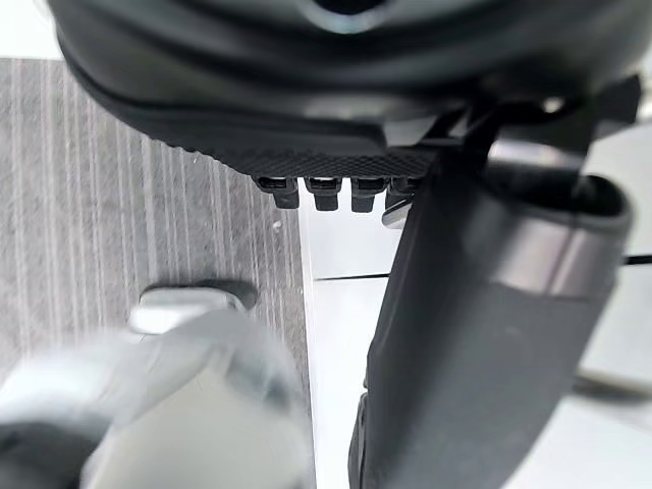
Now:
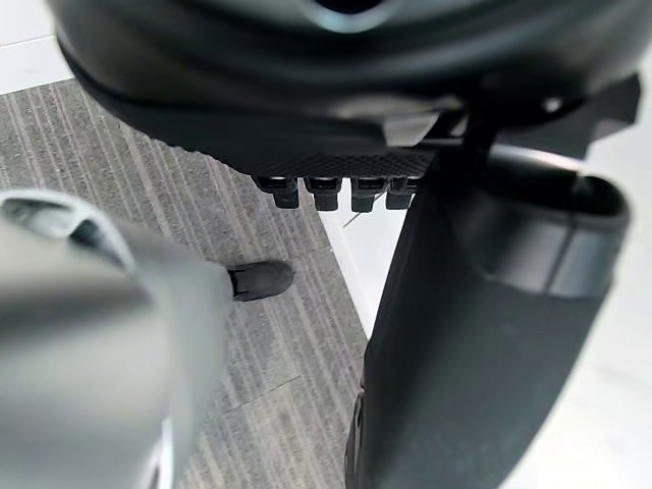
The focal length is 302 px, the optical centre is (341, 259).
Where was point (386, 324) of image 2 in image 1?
on the gripper
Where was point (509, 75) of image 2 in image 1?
on the gripper
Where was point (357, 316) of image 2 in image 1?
[306, 362]
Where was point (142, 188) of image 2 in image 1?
[141, 184]
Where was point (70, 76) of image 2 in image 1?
hidden
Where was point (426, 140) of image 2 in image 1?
on the gripper
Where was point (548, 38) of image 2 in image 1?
on the gripper
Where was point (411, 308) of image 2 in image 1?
on the gripper
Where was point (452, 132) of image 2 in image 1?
on the gripper
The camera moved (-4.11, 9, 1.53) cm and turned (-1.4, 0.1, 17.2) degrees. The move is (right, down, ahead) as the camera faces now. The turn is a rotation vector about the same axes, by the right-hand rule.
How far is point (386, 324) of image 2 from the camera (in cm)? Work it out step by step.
In image 1: it moves with the camera, so can't triangulate
Depth ≈ 5.8 cm
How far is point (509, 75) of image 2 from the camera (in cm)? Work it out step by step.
In image 1: it moves with the camera, so can't triangulate
Depth ≈ 4.3 cm
